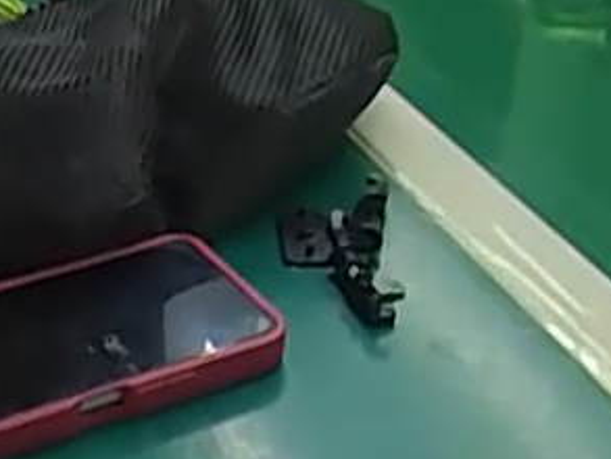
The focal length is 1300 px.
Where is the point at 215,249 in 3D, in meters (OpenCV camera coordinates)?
(-0.035, 0.008, 0.499)

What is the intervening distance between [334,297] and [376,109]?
0.146 meters

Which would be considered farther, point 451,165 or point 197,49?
point 451,165

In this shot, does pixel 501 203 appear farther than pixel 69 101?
Yes

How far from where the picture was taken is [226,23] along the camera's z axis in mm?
513

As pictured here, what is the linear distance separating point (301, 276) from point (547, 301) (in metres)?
0.092

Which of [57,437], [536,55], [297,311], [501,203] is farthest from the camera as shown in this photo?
[536,55]

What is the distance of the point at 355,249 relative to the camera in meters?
0.521

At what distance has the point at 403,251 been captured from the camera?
524 millimetres

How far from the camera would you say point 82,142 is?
1.606ft

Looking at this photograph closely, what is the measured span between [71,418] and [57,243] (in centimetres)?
7.9

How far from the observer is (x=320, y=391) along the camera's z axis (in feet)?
1.551

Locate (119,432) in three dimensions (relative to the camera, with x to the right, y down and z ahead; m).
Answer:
(-0.061, 0.068, 0.425)

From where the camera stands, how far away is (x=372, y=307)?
480 mm

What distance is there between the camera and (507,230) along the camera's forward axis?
21.30 inches

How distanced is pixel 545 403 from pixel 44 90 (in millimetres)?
217

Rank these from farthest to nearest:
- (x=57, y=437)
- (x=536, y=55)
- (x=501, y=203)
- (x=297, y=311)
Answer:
(x=536, y=55), (x=501, y=203), (x=297, y=311), (x=57, y=437)

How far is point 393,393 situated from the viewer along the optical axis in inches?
18.47

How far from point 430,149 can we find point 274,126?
123 millimetres

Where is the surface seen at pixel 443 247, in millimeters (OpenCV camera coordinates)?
(54, 7, 527)

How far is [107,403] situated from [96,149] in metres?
0.110

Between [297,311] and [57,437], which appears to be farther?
[297,311]

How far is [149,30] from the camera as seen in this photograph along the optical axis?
525 millimetres
